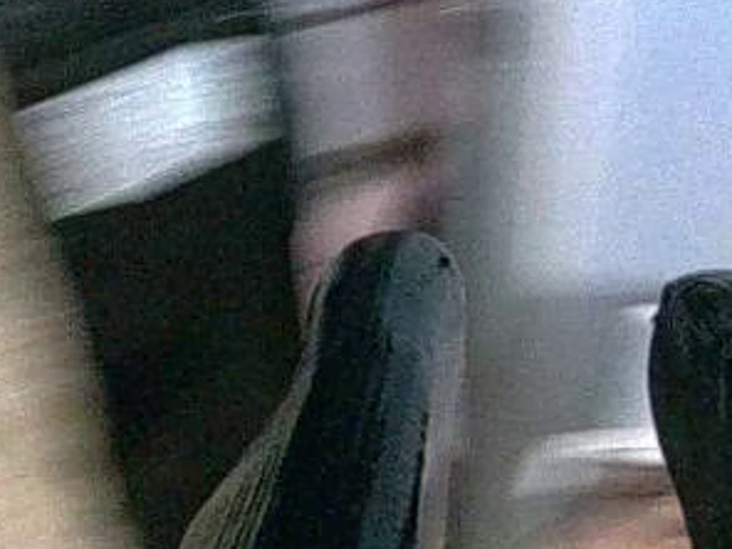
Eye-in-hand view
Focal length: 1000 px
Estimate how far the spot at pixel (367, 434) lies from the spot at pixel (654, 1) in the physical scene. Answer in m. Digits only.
0.28
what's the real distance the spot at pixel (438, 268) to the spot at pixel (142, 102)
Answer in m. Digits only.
0.25
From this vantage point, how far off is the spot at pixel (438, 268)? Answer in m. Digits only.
0.10
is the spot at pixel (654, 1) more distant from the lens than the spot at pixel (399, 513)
yes
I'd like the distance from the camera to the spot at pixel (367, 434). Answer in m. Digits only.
0.07
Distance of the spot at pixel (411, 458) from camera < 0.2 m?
yes
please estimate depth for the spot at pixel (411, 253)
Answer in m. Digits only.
0.09
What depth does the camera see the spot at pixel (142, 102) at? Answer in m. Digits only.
0.33
